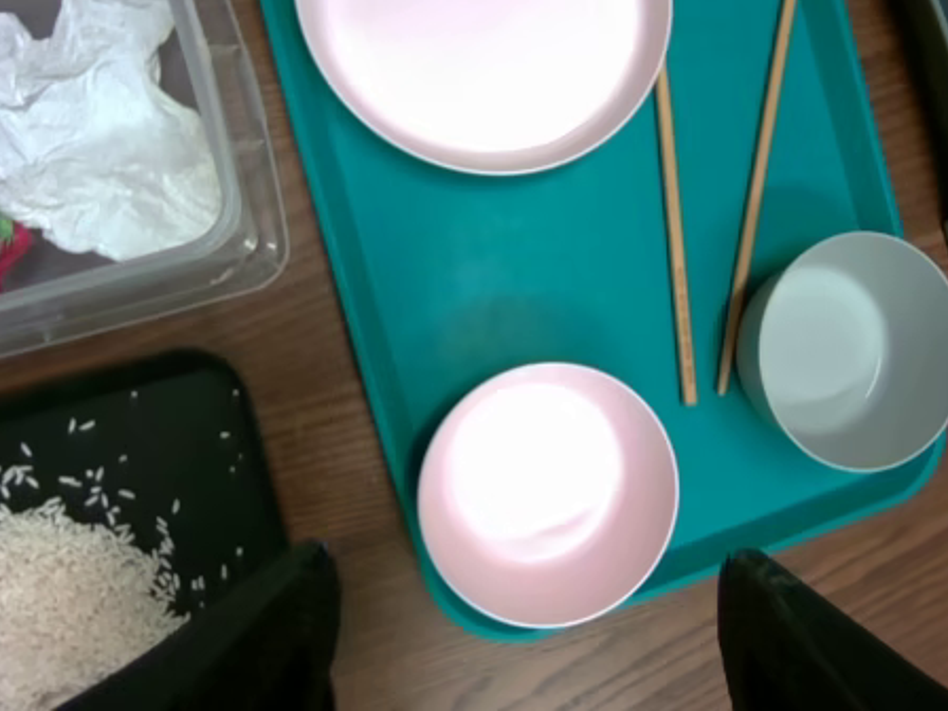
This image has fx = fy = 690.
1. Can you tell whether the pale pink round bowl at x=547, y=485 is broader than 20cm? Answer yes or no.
No
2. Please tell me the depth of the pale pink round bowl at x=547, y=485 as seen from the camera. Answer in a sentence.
The z-distance from the camera to the pale pink round bowl at x=547, y=485 is 353mm.
